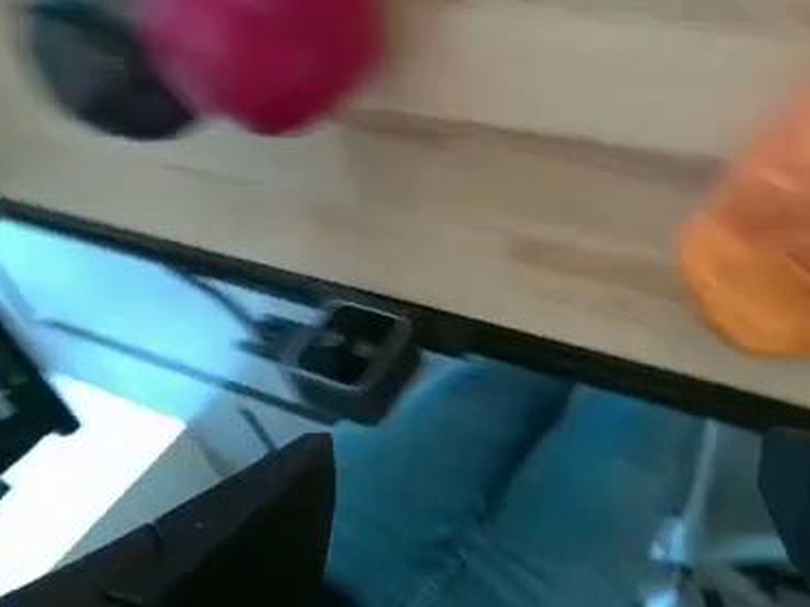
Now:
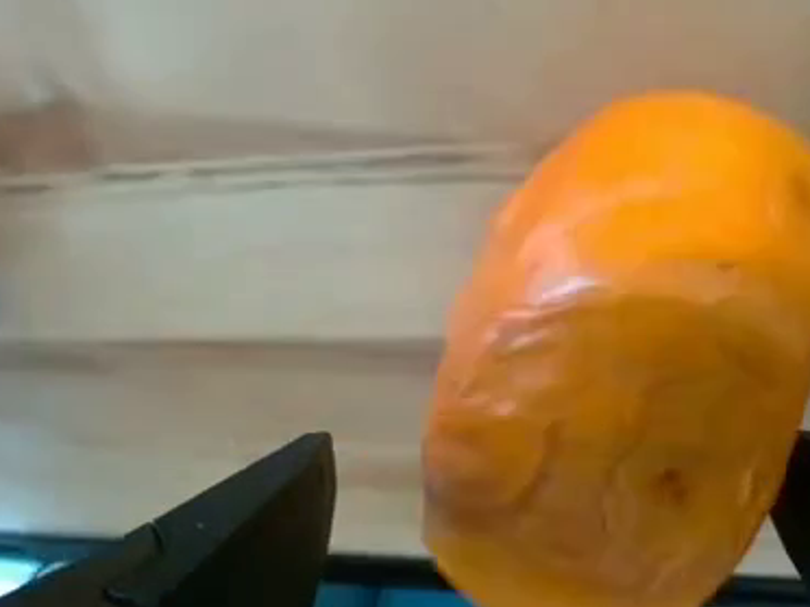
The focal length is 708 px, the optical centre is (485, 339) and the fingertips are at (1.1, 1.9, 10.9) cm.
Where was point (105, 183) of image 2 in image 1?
[511, 2]
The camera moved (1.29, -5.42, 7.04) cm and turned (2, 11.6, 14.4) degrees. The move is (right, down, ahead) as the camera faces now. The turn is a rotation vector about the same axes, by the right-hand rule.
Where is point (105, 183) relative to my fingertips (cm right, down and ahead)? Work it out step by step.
Match in image 1: (511, 2)
Lens distortion: small
With the camera's turn undone = (511, 2) rotated by (-2, -11.6, -14.4) degrees = (286, 46)
Disparity in x = 286 - 105 = 181 px
Pixels from centre = 286 - 485 = -199 px
Depth = (focal length * move right - pixels from centre * move ahead) / disparity = (708 * 1.29 - (-199) * 7.04) / 181 = (913.32 - (-1400.96)) / 181 = 2314.28 / 181 = 12.8 cm
Right of the camera = (x - centre x) * depth / focal length = (105 - 485) * 12.8 / 708 = -6.9 cm
Down from the camera = (y - centre y) * depth / focal length = (183 - 339) * 12.8 / 708 = -2.8 cm
Offset = (right, down, depth) - fingertips = (-6.9, -2.8, 12.8) - (1.1, 1.9, 10.9) = (-8.0, -4.7, 1.9) cm
Would closing now pinch that exact spot? no
